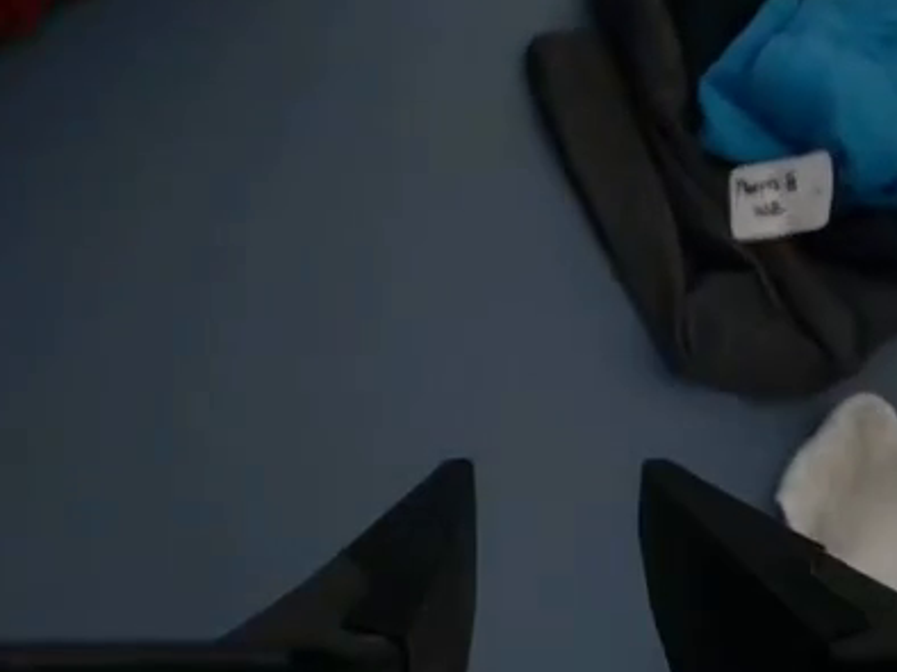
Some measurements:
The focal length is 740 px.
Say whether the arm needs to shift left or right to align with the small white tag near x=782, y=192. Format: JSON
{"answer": "right"}
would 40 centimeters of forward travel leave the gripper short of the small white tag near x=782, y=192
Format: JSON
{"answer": false}
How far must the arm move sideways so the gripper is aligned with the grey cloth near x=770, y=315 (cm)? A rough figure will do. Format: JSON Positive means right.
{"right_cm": 12}
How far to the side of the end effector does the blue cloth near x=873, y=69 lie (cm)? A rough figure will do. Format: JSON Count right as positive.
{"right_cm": 16}
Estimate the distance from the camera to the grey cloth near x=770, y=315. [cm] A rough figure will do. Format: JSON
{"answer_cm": 37}
